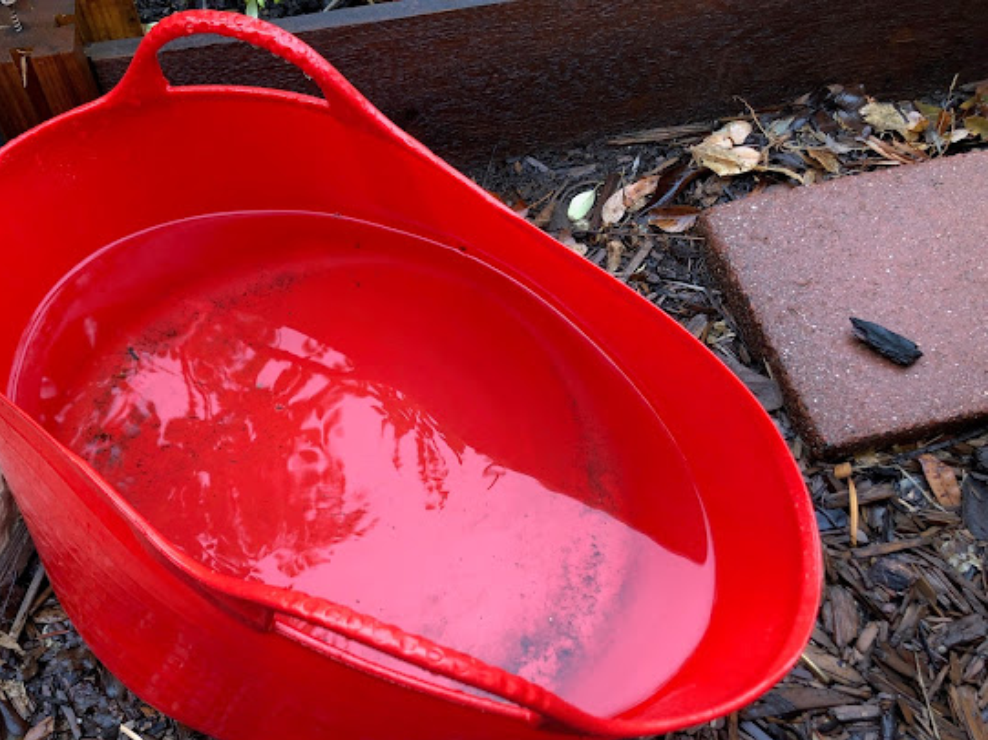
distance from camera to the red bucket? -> approx. 26.6 inches
